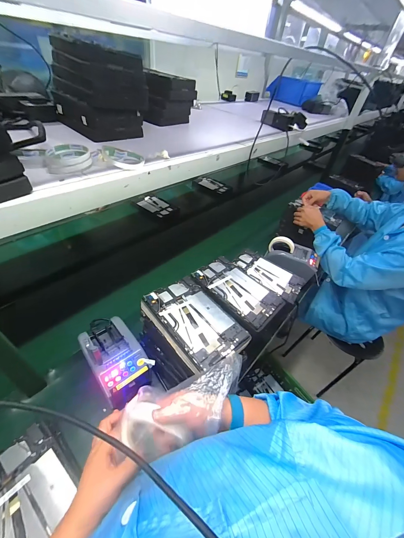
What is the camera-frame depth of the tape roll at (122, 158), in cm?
50.6
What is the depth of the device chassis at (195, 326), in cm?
54.3
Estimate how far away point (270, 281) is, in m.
0.768
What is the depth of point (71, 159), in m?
0.445
